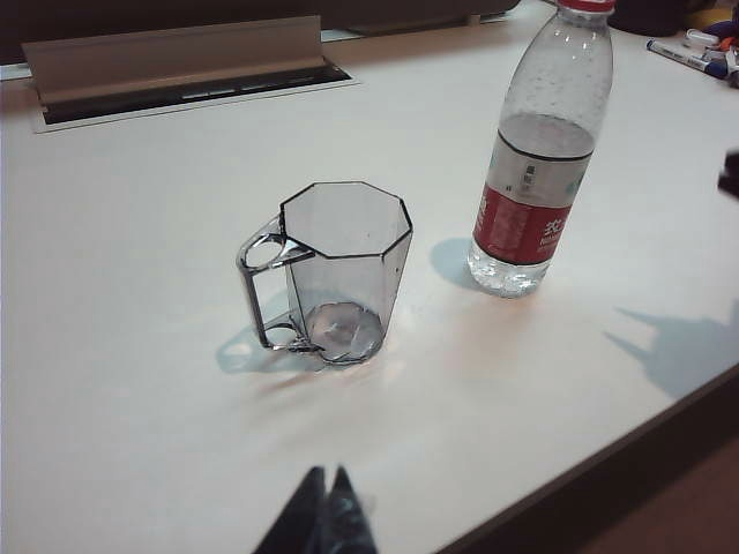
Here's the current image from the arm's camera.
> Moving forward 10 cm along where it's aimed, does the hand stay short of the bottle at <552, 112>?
yes
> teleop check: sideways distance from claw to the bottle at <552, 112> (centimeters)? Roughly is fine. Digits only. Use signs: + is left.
-11
